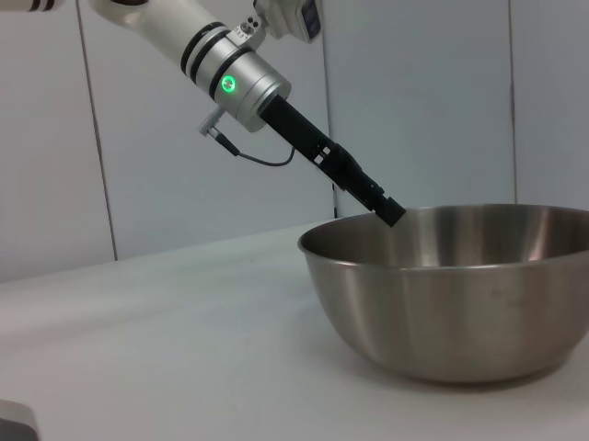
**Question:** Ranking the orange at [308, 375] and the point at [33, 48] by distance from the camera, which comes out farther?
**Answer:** not found

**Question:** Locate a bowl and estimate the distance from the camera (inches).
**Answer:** [460, 293], 12.1 inches

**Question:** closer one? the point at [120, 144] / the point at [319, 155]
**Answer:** the point at [319, 155]

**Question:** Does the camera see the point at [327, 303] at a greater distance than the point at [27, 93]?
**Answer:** no

